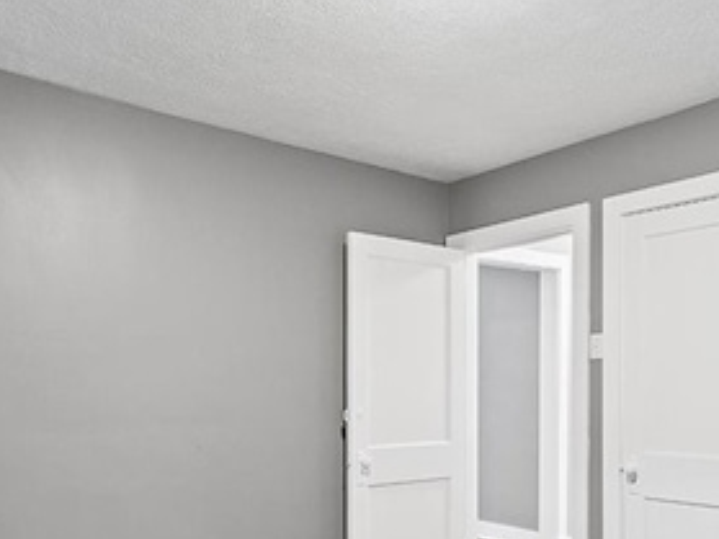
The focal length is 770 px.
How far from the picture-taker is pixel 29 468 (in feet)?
10.8

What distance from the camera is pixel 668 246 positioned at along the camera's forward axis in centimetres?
369

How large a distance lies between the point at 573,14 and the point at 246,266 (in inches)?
79.9

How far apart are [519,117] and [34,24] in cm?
214

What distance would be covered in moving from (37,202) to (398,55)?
5.50 ft

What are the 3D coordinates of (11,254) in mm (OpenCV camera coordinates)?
(-1472, -45, 3393)

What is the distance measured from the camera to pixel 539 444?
233 inches

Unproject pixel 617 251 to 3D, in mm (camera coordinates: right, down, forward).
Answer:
(1314, -77, 3895)

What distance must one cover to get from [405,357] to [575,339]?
1.01 meters

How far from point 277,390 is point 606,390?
172 cm

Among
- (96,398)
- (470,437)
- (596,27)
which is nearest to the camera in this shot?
(596,27)

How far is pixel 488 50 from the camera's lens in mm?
3164

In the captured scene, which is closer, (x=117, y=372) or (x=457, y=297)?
(x=117, y=372)

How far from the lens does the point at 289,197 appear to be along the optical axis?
4.31 metres

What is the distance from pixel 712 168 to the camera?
140 inches

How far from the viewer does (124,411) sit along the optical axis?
358 centimetres

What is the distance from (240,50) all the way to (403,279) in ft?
5.80

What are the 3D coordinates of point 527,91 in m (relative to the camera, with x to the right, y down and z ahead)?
(0.76, -0.77, 3.55)

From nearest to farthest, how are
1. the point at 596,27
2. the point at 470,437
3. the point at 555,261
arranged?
the point at 596,27, the point at 470,437, the point at 555,261

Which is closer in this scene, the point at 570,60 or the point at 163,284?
the point at 570,60

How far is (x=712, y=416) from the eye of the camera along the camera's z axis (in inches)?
134

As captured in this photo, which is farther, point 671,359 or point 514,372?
point 514,372

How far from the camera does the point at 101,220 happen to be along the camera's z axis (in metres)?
3.66
